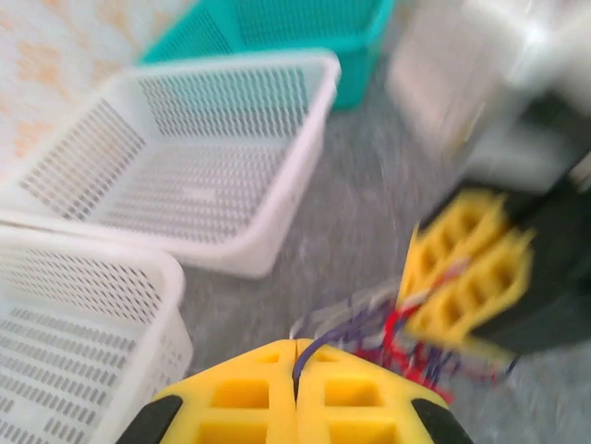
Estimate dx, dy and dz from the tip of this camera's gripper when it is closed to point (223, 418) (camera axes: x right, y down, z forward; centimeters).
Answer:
(-1.2, -0.3, -3.5)

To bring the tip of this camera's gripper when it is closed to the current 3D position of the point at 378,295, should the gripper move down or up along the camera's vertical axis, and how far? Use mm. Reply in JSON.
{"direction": "down", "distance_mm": 28}

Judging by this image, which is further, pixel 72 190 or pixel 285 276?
pixel 72 190

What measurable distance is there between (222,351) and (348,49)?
1.081ft

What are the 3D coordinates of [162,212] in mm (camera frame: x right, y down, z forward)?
(-160, -13, 449)

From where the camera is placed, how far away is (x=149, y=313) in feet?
1.043

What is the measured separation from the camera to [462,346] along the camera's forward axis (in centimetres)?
12.8

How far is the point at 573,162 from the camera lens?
0.074m

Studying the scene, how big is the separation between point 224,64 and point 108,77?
223 millimetres

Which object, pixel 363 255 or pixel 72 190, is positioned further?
pixel 72 190

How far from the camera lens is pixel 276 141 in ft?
1.531

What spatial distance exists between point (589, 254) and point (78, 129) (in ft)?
1.743

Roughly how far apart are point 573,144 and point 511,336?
7.1 cm

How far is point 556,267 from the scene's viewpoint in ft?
0.338

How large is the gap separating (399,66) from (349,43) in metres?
0.327

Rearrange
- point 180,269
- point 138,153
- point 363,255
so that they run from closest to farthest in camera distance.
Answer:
point 180,269, point 363,255, point 138,153

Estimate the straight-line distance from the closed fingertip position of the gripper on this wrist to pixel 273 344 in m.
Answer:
0.010

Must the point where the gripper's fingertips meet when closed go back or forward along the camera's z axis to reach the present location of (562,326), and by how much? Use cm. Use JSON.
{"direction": "forward", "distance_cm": 1.8}

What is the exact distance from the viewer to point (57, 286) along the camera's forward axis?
0.361m

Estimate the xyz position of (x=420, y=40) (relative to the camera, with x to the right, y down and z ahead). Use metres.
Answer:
(0.031, -0.044, 0.087)

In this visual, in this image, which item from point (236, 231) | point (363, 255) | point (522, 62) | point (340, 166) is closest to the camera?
point (522, 62)

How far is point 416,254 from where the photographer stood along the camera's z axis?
15.6cm

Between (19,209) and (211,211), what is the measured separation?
0.212 meters

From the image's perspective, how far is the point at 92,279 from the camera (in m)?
0.320

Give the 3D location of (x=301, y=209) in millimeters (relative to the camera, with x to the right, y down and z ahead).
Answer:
(11, -15, 399)

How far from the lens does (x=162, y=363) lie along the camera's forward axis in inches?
10.17
